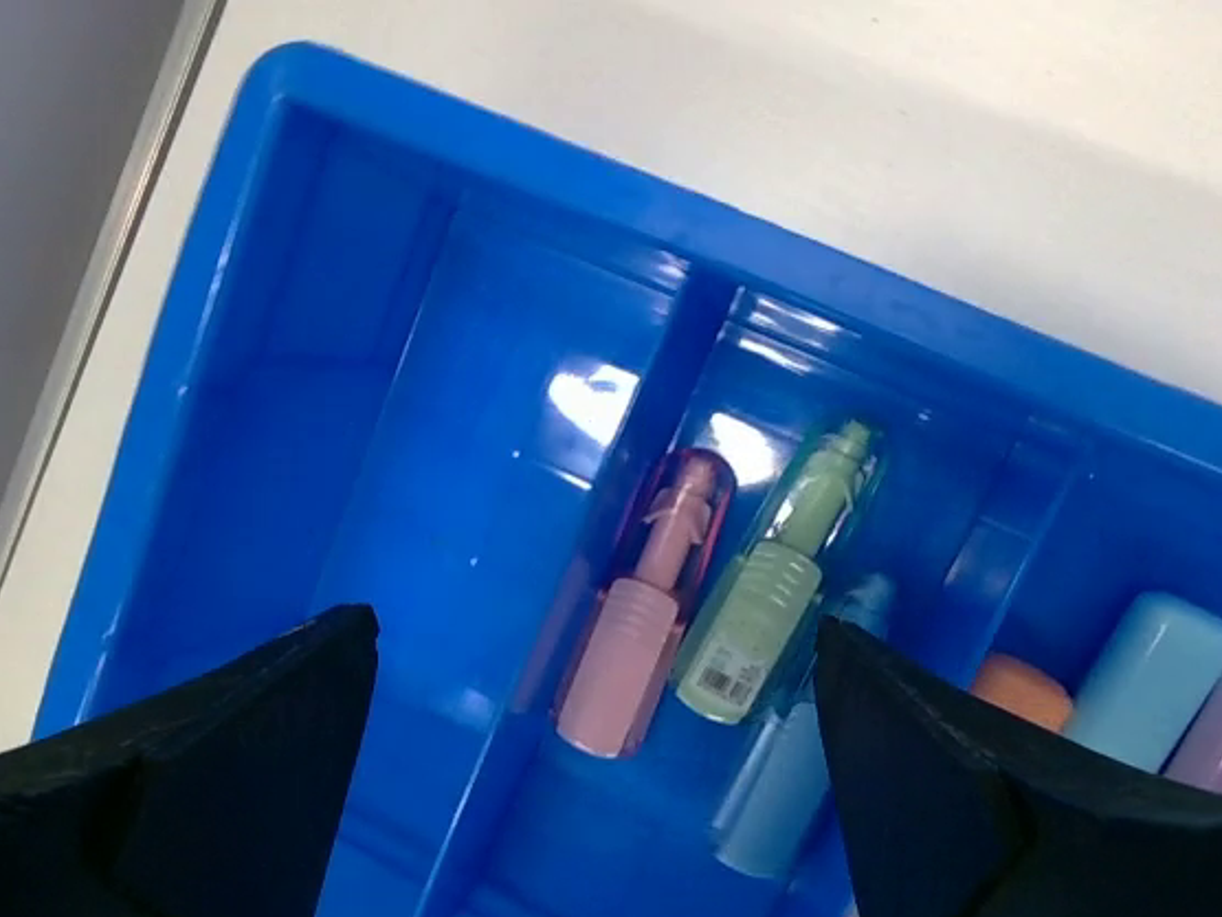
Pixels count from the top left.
> Measured side to side, is the pink-capped cylinder at (x=612, y=693) larger than 1 cm? Yes or no?
yes
> How much distance separates the camera from the bright blue rectangular plastic tray?
24.4 cm
> Measure the pink-capped cylinder at (x=612, y=693) for me, longest side.
8.6 cm
